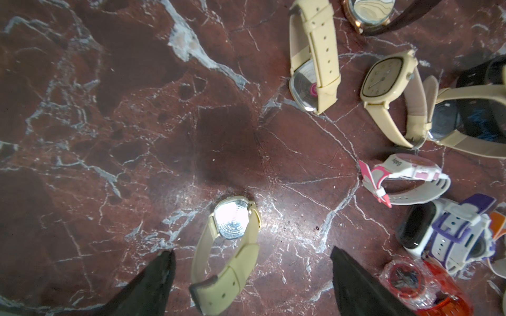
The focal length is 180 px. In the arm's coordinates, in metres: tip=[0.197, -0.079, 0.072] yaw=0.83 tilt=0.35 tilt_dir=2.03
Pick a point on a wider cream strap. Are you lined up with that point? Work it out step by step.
Wider cream strap: pixel (230, 284)
Spot straight below the gripper: (250, 244)
Error right in the image ~ -0.012 m
Error up in the image ~ -0.007 m
Image right, in the arm's axes = (cos(yaw), sin(yaw)) = (cos(0.83), sin(0.83)) = (0.675, 0.738)
Image up, in the arm's axes = (-sin(yaw), cos(yaw)) = (-0.738, 0.675)
Move = error right * image right + error up * image up = -0.012 * (0.675, 0.738) + (-0.007) * (-0.738, 0.675) = (-0.003, -0.014) m
Goal = tip + move = (0.197, -0.079) + (-0.003, -0.014) = (0.194, -0.093) m
Distance to move = sqrt((-0.003)**2 + (-0.014)**2) = 0.014 m
Lined up (within 0.02 m)? 0.014 < 0.02, so yes
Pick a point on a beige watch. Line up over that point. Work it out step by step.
Beige watch: pixel (392, 77)
Spot straight below the gripper: (250, 244)
Error right in the image ~ 0.108 m
Error up in the image ~ 0.099 m
Image right, in the arm's axes = (cos(yaw), sin(yaw)) = (cos(0.83), sin(0.83)) = (0.675, 0.738)
Image up, in the arm's axes = (-sin(yaw), cos(yaw)) = (-0.738, 0.675)
Move = error right * image right + error up * image up = 0.108 * (0.675, 0.738) + 0.099 * (-0.738, 0.675) = (0.000, 0.147) m
Goal = tip + move = (0.197, -0.079) + (0.000, 0.147) = (0.197, 0.068) m
Distance to move = sqrt(0.000**2 + 0.147**2) = 0.147 m
Lined up already (within 0.02 m)? 0.147 >= 0.02, so no
